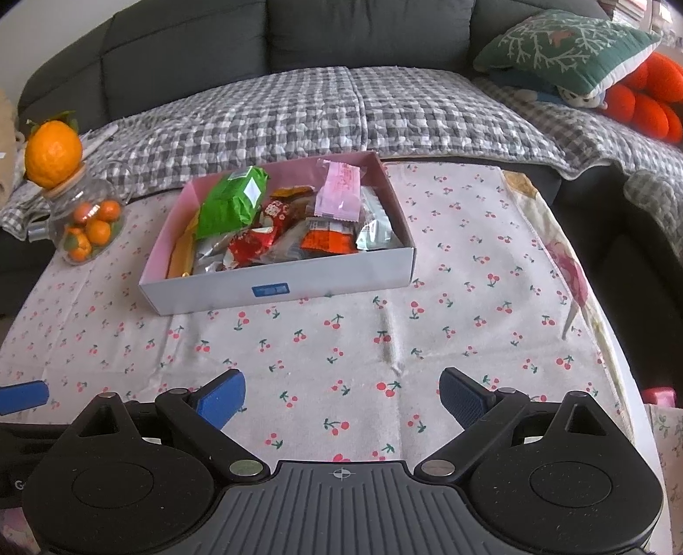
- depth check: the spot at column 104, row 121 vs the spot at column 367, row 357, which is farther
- the spot at column 104, row 121
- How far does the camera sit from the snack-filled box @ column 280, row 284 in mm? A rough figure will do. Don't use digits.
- two hundred seventy-one millimetres
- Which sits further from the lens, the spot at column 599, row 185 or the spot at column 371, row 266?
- the spot at column 599, row 185
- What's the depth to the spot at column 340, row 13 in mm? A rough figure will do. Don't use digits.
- six hundred forty-nine millimetres
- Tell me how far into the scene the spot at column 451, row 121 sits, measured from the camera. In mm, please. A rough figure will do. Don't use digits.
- four hundred thirty millimetres
